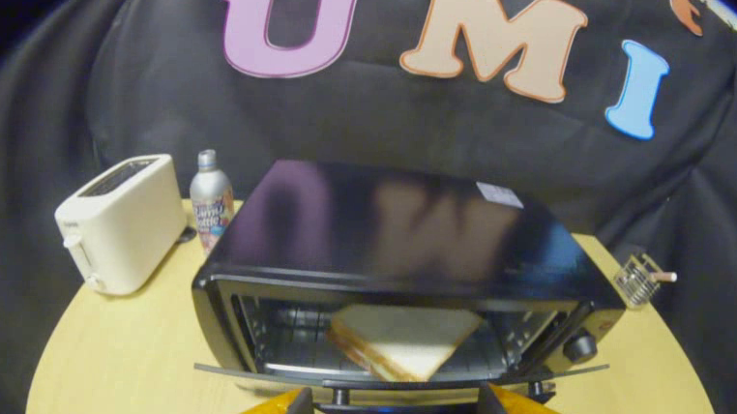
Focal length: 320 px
Of the toaster oven at pixel (403, 297) and the point at (336, 133), the one with the larger depth is the point at (336, 133).
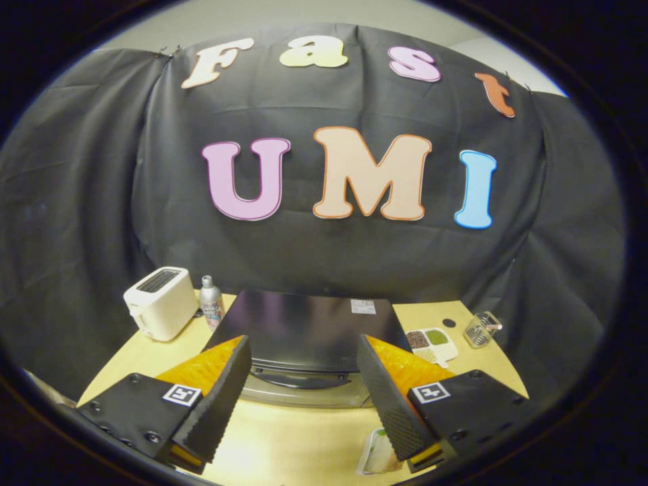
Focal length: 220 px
Of the toaster oven at pixel (306, 327) and the point at (322, 205), the one with the larger depth is the point at (322, 205).
